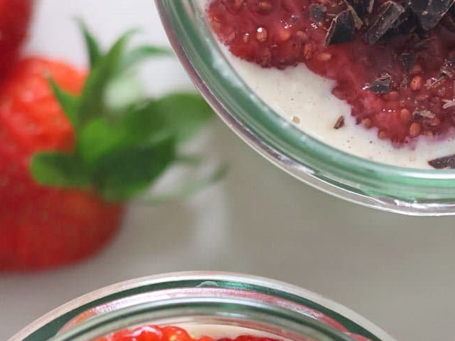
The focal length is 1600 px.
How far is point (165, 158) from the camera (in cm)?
26.7
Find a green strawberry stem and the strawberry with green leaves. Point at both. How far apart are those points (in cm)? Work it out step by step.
Green strawberry stem: pixel (125, 129), depth ~ 26.4 cm
Strawberry with green leaves: pixel (41, 163), depth ~ 25.8 cm
Difference in the image plane ~ 1.4 cm
Depth difference = 26.4 - 25.8 = 0.6 cm
Total distance = sqrt(difference in the image plane**2 + depth difference**2) = sqrt(1.4**2 + 0.6**2) = 1.5 cm
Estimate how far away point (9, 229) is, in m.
0.261
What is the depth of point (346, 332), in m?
0.236
